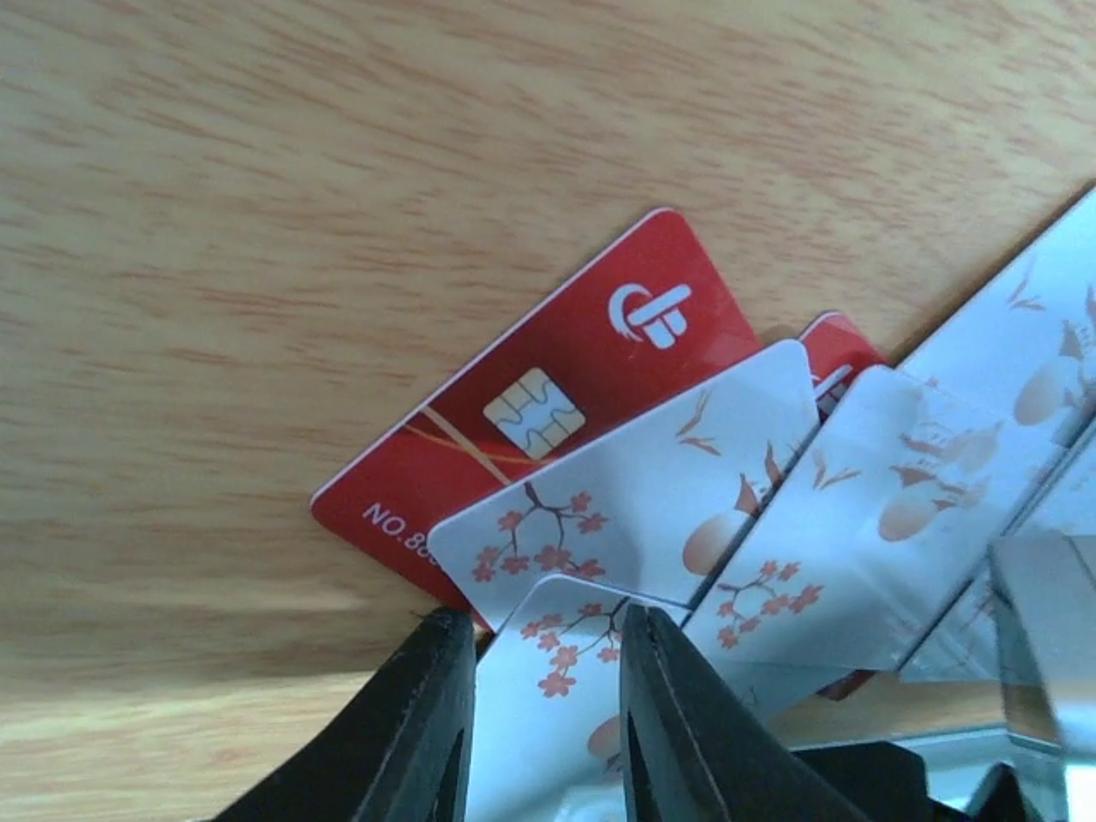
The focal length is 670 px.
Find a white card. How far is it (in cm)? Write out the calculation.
Position in the image: (877, 526)
Opposite edges: (779, 661), (967, 404)
Span in the image = √((967 - 779)² + (661 - 404)²) = 318 px
Actual span ≈ 5.5 cm
Distance = focal length · actual span / span in the image = 670 · 5.5 / 318 = 11.6 cm
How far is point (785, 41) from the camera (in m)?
0.07
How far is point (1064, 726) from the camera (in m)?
0.09
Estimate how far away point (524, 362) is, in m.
0.07
